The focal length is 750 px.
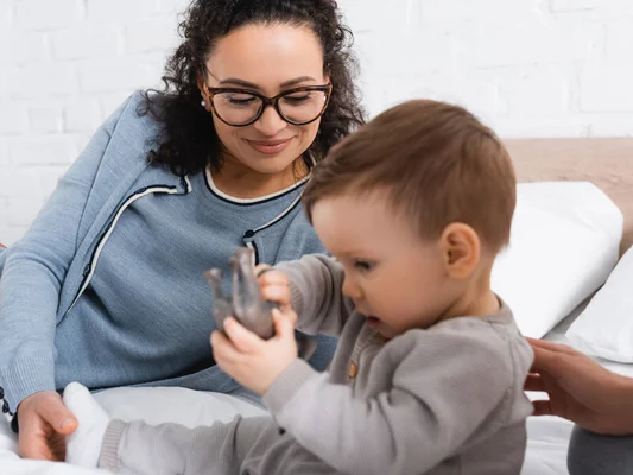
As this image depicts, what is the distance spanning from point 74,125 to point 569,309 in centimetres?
174

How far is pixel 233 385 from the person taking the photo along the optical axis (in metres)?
1.25

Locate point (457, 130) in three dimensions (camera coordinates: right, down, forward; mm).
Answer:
(130, -99, 694)

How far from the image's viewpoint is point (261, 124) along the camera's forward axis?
114 centimetres

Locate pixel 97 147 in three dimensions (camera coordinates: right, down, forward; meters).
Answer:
(-0.38, -0.16, 1.32)

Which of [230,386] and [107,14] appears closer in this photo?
[230,386]

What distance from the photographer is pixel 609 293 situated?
4.33 ft

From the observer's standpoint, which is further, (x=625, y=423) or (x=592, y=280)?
(x=592, y=280)

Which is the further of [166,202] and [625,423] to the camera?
[166,202]

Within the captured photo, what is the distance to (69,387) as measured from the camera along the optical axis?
103cm

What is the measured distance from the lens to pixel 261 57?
3.67 feet

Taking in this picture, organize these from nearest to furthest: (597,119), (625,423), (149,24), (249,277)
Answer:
(249,277) < (625,423) < (597,119) < (149,24)

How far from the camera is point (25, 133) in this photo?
260cm

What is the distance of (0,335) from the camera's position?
1.12 meters

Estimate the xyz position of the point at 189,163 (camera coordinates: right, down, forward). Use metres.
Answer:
(-0.22, -0.13, 1.30)

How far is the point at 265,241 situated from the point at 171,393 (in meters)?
0.29

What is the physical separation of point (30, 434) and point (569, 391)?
666mm

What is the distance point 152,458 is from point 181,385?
392 millimetres

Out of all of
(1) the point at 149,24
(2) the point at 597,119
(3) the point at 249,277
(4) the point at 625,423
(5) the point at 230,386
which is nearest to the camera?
(3) the point at 249,277

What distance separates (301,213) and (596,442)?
634 millimetres

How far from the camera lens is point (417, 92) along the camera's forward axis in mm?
1936

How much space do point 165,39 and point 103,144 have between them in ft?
3.46

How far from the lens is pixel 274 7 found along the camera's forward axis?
118 centimetres
